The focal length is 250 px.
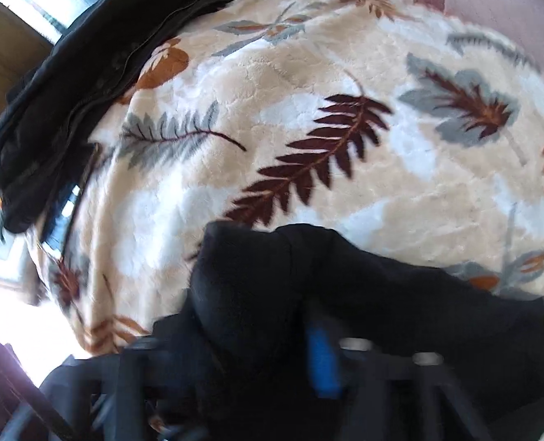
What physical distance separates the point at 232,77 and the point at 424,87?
0.608 ft

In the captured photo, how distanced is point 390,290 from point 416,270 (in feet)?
0.090

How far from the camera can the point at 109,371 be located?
0.059m

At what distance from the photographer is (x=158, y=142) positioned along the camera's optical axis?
23.0cm

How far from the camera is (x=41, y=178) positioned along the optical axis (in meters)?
0.244

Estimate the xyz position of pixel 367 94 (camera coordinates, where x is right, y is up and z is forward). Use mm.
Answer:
(89, 113, 198)

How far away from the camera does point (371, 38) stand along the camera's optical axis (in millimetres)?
220

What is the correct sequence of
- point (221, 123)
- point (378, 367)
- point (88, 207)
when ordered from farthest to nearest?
point (88, 207) → point (221, 123) → point (378, 367)

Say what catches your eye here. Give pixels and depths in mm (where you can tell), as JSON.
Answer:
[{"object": "black pants", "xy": [270, 286]}, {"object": "leaf blanket", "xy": [332, 109], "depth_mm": 200}]

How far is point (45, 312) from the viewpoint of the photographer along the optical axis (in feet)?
2.415

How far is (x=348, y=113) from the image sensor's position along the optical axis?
0.196 meters

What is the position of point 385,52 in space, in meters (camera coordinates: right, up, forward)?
(0.129, 0.183, 0.212)

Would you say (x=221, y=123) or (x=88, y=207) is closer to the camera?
(x=221, y=123)

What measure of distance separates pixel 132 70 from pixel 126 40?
0.058 m

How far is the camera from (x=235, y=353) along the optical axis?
95mm

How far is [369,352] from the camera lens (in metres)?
0.075

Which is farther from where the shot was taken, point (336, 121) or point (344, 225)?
point (336, 121)

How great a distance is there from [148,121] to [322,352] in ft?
0.877
